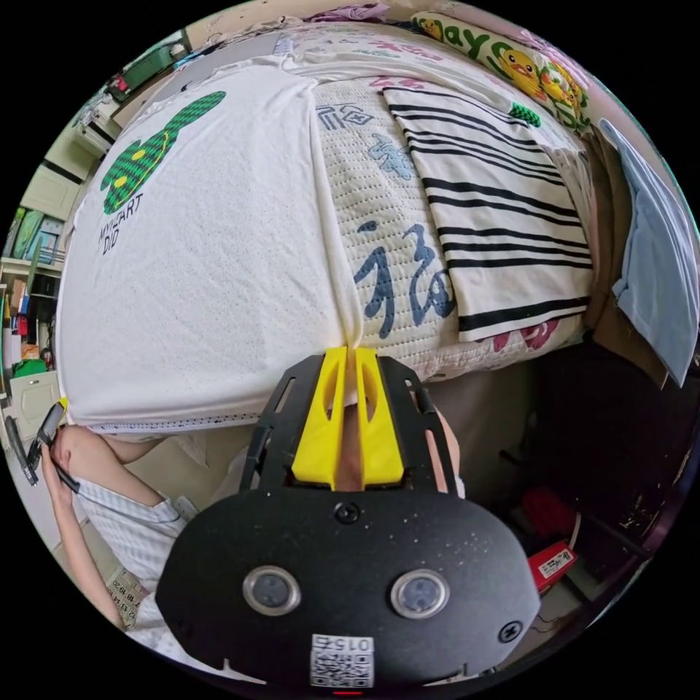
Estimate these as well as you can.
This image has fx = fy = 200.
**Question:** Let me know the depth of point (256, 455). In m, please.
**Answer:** 0.064

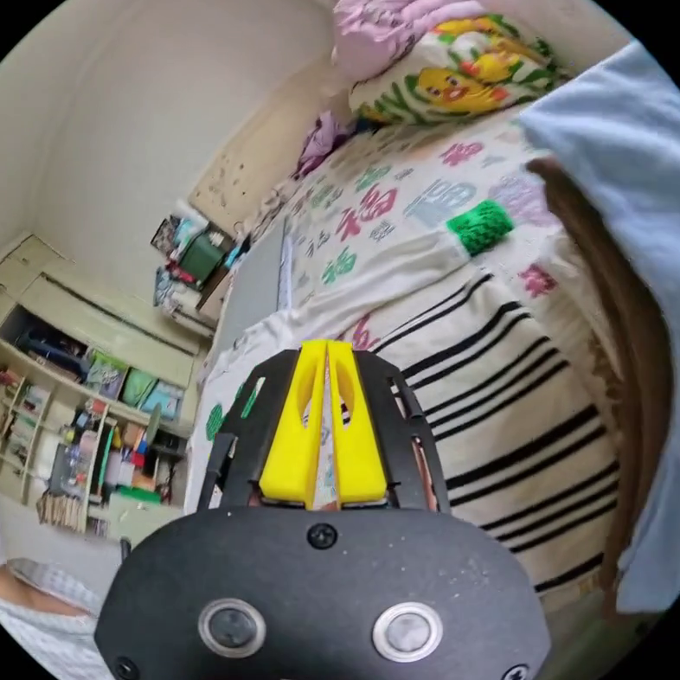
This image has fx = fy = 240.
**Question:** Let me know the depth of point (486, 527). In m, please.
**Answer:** 0.185

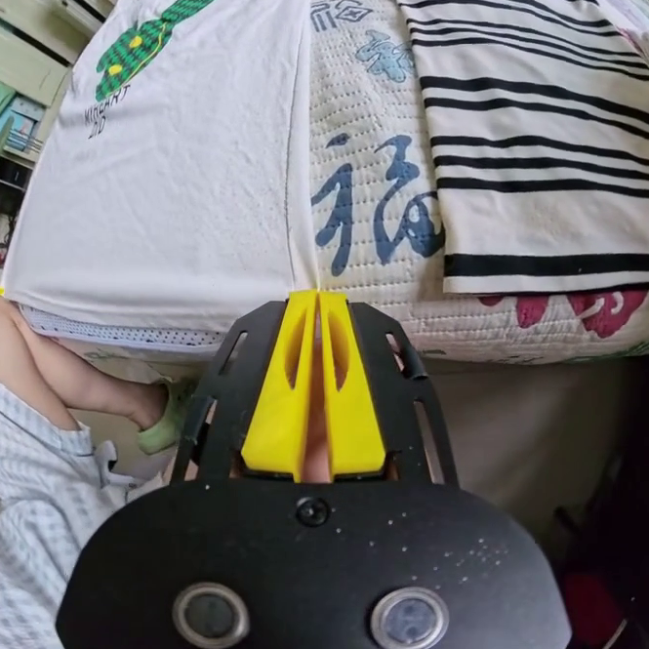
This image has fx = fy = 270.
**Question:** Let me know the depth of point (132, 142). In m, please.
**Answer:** 0.214

